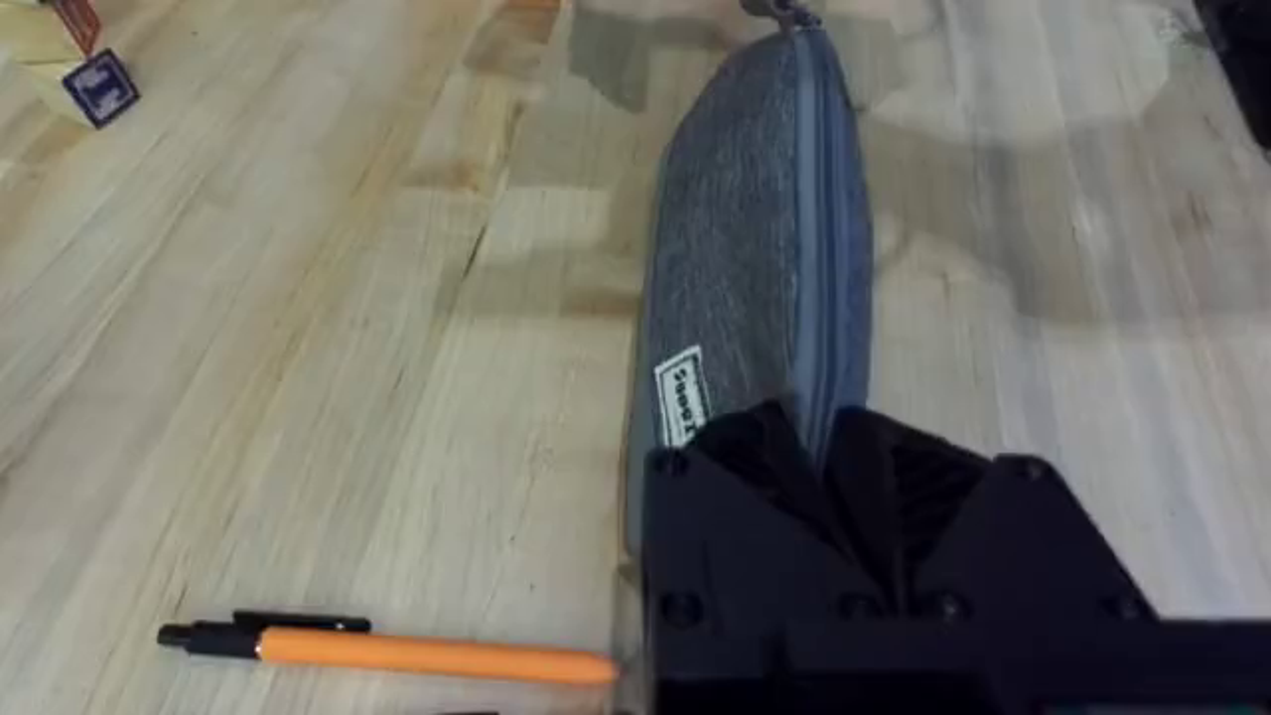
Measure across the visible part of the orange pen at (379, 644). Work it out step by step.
Physical size ~ 14.4 cm
Edge pixels: (162, 628), (611, 662)
Apparent size = sqrt((611 - 162)**2 + (662 - 628)**2) = 450 px
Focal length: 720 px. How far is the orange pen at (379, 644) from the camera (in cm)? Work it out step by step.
Distance from the camera = focal length * physical size / apparent size = 720 * 14.4 / 450 = 23.0 cm
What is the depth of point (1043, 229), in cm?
34.2
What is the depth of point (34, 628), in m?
0.235
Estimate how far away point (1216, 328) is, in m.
0.313
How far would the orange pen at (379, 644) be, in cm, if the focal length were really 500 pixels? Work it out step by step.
Distance from the camera = focal length * physical size / apparent size = 500 * 14.4 / 450 = 16.0 cm
